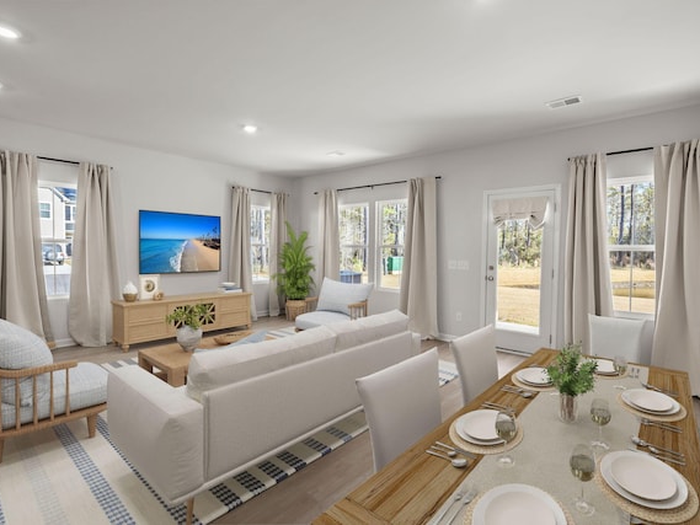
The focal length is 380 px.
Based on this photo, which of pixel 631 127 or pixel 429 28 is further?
pixel 631 127

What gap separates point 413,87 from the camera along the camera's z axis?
3.33m

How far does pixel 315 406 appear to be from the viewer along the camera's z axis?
7.95 ft

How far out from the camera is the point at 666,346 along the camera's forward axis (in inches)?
139

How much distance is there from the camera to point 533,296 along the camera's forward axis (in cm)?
463

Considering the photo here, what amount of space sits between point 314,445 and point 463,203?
3.75m

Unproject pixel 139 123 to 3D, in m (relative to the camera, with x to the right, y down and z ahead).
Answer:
(-2.35, -1.56, 4.41)

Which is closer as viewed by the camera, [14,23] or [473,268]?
[14,23]

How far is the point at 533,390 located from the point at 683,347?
111 inches

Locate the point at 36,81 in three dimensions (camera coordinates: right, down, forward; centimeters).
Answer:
(-266, -154, 337)

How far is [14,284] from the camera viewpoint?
4.42 m

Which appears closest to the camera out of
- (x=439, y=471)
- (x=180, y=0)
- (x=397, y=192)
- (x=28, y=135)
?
(x=439, y=471)

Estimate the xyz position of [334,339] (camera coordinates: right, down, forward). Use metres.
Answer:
(-0.10, 0.52, 2.57)

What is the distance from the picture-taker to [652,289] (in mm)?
3791

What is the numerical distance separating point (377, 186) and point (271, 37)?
3.75 m

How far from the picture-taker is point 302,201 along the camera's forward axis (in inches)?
295

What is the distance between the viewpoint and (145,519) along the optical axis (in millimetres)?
1891

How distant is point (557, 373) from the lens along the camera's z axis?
1487mm

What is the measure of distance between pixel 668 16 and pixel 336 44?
80.6 inches

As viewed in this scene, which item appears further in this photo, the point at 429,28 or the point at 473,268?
the point at 473,268

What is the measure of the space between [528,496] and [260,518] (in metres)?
1.41

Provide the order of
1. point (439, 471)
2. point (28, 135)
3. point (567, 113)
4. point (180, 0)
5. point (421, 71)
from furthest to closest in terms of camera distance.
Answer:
point (28, 135) > point (567, 113) > point (421, 71) > point (180, 0) > point (439, 471)

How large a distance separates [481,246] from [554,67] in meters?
2.49
